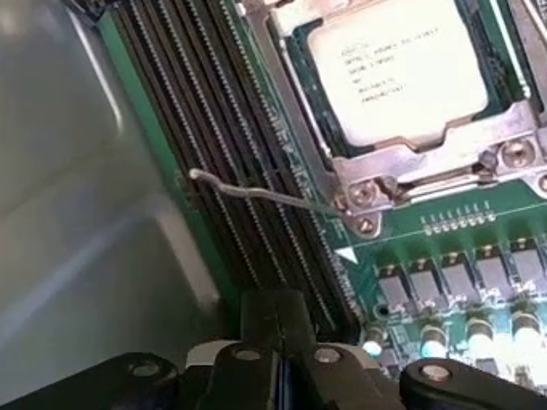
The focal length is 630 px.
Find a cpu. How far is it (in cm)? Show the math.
Location: (400, 71)
Endpoints: (328, 99), (468, 39)
Span in pixels = sqrt((468 - 328)**2 + (99 - 39)**2) = 152 px
True span ~ 4.2 cm
Depth = focal length * true span / span in pixels = 630 * 4.2 / 152 = 17.4 cm
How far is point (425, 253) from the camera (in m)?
0.20
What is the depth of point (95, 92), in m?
0.21
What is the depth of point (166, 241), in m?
0.23
